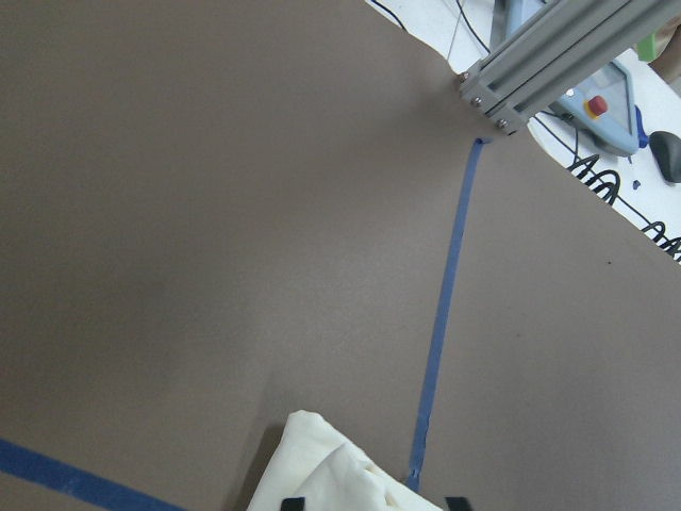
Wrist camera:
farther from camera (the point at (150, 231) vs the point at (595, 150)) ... point at (595, 150)
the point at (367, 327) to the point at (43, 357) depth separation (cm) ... 9.5
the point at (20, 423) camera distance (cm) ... 19.7
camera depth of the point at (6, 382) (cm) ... 19.9
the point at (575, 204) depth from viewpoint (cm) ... 49.2
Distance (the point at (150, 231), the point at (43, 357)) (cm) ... 7.7
